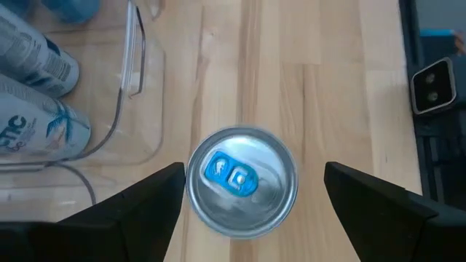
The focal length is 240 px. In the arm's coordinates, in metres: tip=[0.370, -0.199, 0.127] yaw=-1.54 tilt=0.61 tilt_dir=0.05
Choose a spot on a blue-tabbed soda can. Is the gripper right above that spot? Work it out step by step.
Blue-tabbed soda can: at (75, 11)
Where the gripper would land: (247, 187)
Gap right in the picture ≈ -0.201 m
Gap up in the picture ≈ 0.201 m
Picture right, in the arm's axes = (cos(yaw), sin(yaw)) = (cos(-1.54), sin(-1.54)) = (0.031, -1.000)
Picture up, in the arm's axes = (-sin(yaw), cos(yaw)) = (1.000, 0.031)
Move = gap right × picture right + gap up × picture up = -0.201 × (0.031, -1.000) + 0.201 × (1.000, 0.031) = (0.195, 0.207) m
Target = tip + move = (0.370, -0.199) + (0.195, 0.207) = (0.565, 0.008) m
Length of the move = √(0.195² + 0.207²) = 0.284 m
Lined up (within 0.02 m)? 0.284 ≥ 0.02, so no
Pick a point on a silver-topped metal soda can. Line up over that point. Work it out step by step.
Silver-topped metal soda can: at (44, 128)
Where the gripper would land: (247, 187)
Gap right in the picture ≈ -0.165 m
Gap up in the picture ≈ 0.042 m
Picture right, in the arm's axes = (cos(yaw), sin(yaw)) = (cos(-1.54), sin(-1.54)) = (0.031, -1.000)
Picture up, in the arm's axes = (-sin(yaw), cos(yaw)) = (1.000, 0.031)
Move = gap right × picture right + gap up × picture up = -0.165 × (0.031, -1.000) + 0.042 × (1.000, 0.031) = (0.037, 0.166) m
Target = tip + move = (0.370, -0.199) + (0.037, 0.166) = (0.407, -0.033) m
Length of the move = √(0.037² + 0.166²) = 0.170 m
Lined up before moving (within 0.02 m)? 0.170 ≥ 0.02, so no
